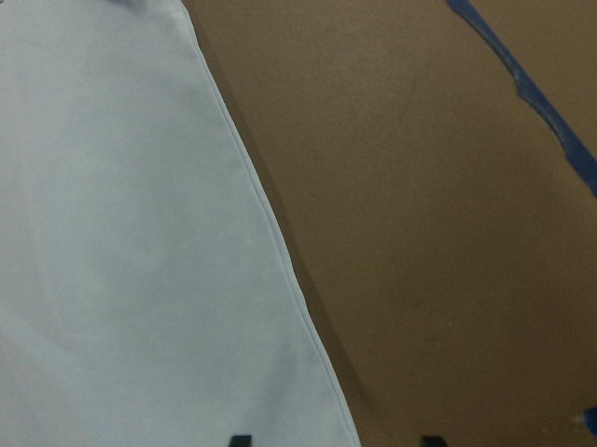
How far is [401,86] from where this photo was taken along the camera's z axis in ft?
0.775

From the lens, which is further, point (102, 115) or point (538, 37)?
point (102, 115)

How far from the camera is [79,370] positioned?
0.791ft

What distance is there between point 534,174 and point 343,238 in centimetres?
9.5

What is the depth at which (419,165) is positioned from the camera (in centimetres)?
22.1

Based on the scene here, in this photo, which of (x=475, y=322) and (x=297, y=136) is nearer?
(x=475, y=322)

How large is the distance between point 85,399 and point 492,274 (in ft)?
0.724

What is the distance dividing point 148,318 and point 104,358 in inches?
1.31

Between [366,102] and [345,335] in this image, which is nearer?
[345,335]

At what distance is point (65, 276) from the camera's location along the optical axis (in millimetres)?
262

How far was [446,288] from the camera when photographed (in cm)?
20.0

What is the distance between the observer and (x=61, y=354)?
247 mm

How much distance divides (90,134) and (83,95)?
1.35 inches

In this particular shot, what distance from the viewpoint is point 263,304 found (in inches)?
8.75

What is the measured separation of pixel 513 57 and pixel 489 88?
0.070 feet

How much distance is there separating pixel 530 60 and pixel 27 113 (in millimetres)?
329

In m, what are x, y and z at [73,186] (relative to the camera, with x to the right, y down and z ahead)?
(-0.148, -0.023, 0.281)

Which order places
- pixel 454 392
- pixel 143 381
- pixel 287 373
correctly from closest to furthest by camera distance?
1. pixel 454 392
2. pixel 287 373
3. pixel 143 381

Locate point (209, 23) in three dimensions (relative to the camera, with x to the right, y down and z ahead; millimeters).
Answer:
(-61, -134, 290)

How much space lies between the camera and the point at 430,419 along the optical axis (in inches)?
7.35

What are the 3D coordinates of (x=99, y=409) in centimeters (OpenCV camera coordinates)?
(-10.8, 10.1, 23.1)

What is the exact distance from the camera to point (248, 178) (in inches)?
9.71

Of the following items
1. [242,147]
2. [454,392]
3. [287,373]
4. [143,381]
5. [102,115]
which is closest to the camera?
[454,392]
